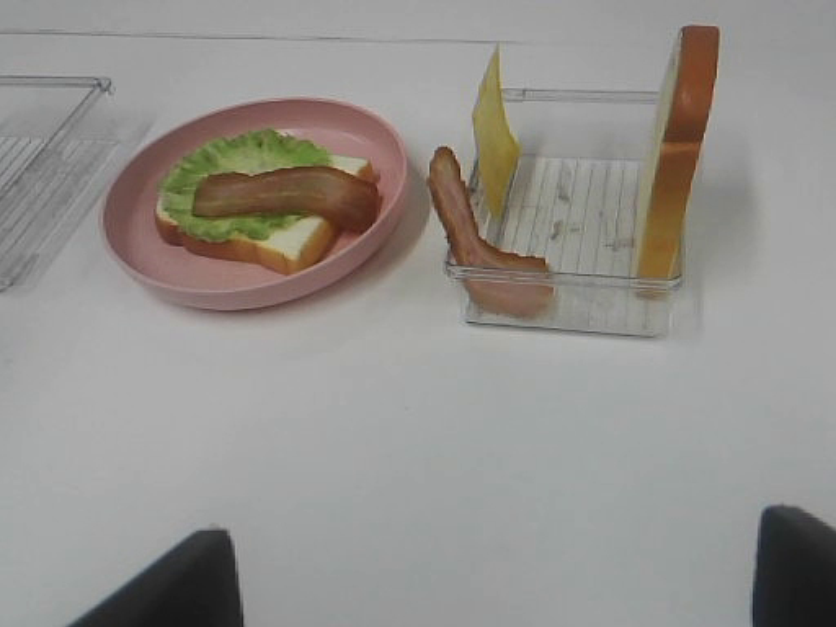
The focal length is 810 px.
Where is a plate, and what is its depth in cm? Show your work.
Location: (186, 278)
Edges: (106, 242), (407, 167)
Size in pixels = √((407 - 106)² + (242 - 167)²) = 310 px
Actual size ≈ 19.9 cm
Distance = focal length × actual size / size in pixels = 810 × 19.9 / 310 = 52.0 cm
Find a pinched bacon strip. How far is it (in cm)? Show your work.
Location: (325, 191)
Edges: (198, 185), (378, 202)
Size in pixels = √((378 - 198)² + (202 - 185)²) = 181 px
Actual size ≈ 12.1 cm
Distance = focal length × actual size / size in pixels = 810 × 12.1 / 181 = 54.1 cm
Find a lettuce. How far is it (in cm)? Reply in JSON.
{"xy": [257, 151], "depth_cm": 58.1}
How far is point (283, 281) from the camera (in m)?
0.483
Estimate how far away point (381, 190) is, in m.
0.570
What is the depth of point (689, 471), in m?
0.413
